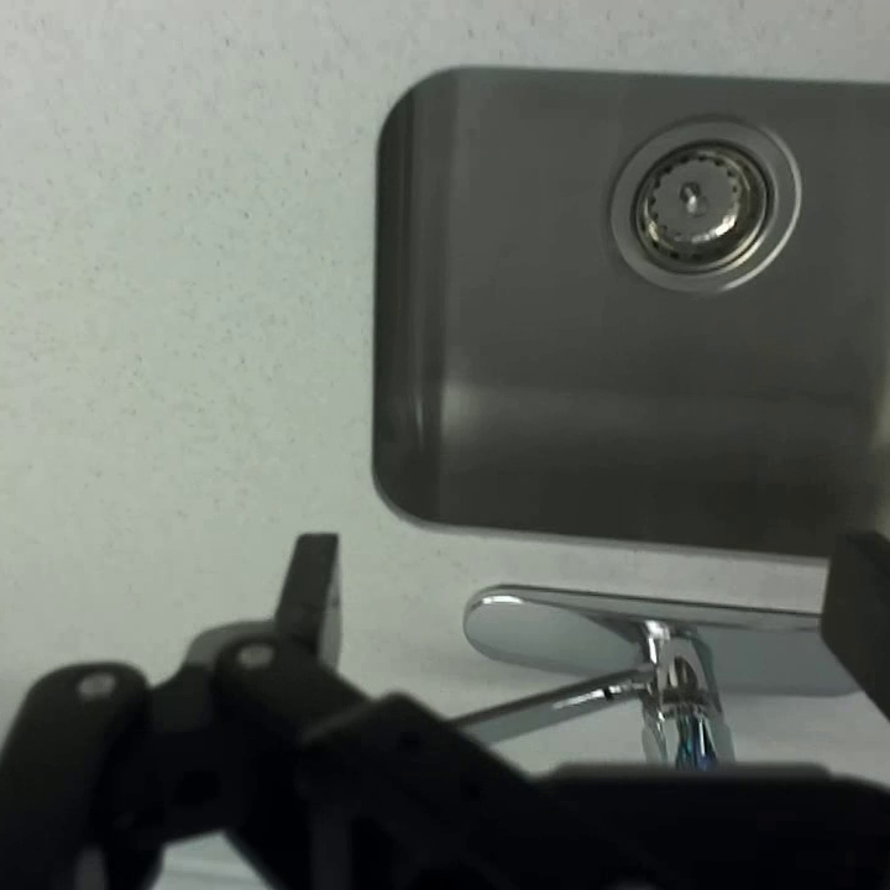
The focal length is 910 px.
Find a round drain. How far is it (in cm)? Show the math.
Position in the image: (705, 202)
Edge pixels: (614, 196), (796, 215)
Apparent span = √((796 − 614)² + (215 − 196)²) = 183 px
Real span ≈ 11.6 cm
Distance from the camera = focal length × real span / apparent span = 910 × 11.6 / 183 = 57.7 cm
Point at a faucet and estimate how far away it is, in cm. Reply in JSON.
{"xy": [639, 640], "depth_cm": 55.4}
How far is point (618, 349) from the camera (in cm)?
63.7
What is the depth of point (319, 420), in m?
0.513
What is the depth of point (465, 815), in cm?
8.2
